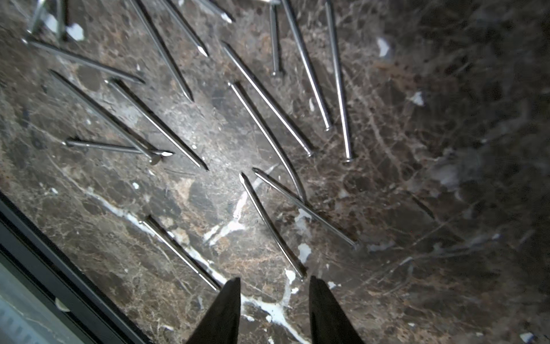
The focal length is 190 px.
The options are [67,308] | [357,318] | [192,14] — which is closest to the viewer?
[192,14]

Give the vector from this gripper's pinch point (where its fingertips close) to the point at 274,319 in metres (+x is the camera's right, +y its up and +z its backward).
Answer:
(0.001, -0.046, -0.045)

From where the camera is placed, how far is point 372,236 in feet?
0.374

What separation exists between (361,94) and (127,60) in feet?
0.436

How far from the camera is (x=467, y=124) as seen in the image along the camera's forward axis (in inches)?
3.68

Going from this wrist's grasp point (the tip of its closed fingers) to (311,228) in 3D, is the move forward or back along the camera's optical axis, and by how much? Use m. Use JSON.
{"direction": "forward", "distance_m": 0.024}

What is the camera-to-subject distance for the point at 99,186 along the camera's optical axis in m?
0.137

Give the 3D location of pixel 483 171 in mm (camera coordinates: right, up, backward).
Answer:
(107, 2, -97)

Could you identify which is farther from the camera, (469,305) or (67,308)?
(67,308)

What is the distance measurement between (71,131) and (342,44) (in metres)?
0.177

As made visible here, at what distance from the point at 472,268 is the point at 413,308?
0.129 feet

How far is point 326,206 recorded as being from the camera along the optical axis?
0.375ft

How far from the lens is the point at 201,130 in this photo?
0.379ft

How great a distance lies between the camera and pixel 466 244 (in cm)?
10.7

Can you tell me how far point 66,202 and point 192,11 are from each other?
0.518 ft

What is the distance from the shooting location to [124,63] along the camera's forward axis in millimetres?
113

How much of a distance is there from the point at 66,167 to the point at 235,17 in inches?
5.98

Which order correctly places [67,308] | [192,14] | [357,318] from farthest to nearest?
[67,308], [357,318], [192,14]

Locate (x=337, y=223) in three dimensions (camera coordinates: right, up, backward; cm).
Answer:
(3.9, -2.6, -11.6)

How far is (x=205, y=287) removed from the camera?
5.64 inches

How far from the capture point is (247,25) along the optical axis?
0.098 meters

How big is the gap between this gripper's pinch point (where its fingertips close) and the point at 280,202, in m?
0.043

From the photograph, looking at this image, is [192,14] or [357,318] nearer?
[192,14]

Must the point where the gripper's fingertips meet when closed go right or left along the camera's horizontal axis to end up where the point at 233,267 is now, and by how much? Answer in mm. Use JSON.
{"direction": "left", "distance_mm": 28}

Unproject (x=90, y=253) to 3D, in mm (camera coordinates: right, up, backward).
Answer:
(-146, -57, -154)

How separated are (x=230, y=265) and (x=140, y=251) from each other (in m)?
0.071

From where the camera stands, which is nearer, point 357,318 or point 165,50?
point 165,50
